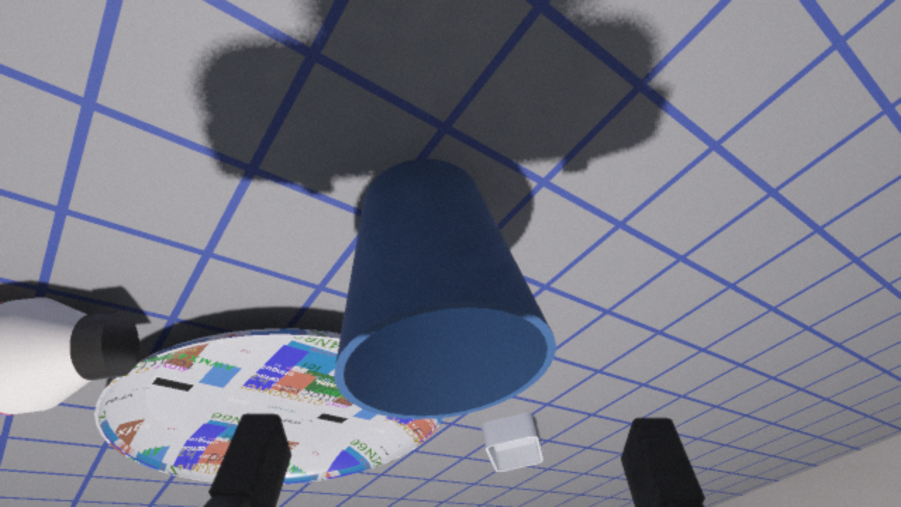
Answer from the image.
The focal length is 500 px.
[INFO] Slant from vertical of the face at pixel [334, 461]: 58°
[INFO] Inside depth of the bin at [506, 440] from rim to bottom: 18 mm
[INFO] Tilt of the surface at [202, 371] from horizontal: 0°
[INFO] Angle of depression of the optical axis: 42°
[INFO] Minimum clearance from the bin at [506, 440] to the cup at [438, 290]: 217 mm
